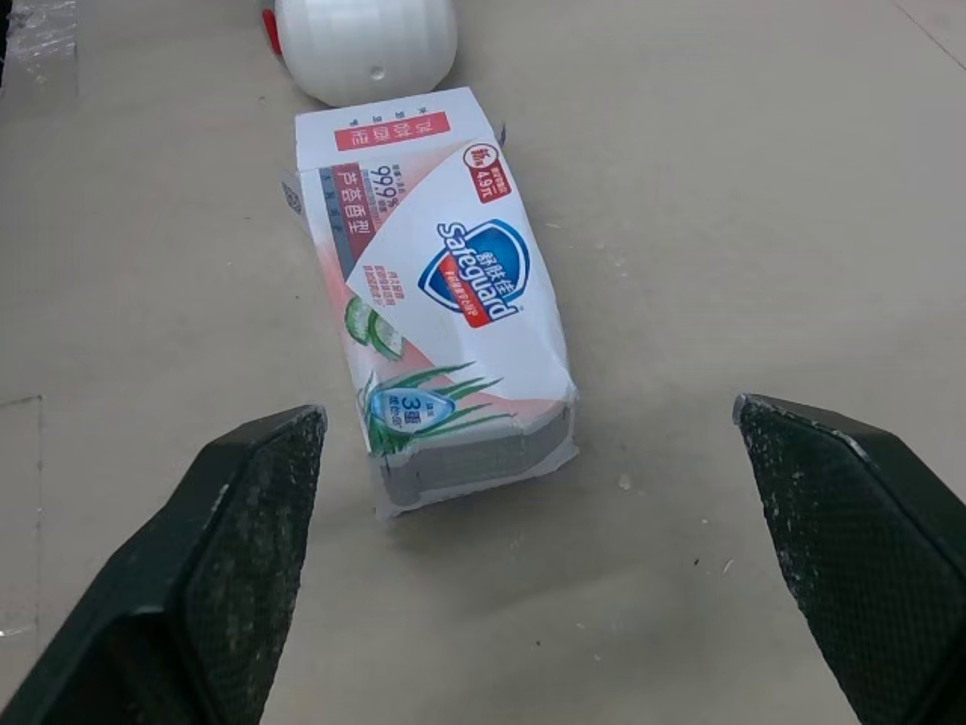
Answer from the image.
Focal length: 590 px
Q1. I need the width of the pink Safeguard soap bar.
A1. around 0.051m

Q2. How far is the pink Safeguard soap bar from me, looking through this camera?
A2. around 0.148m

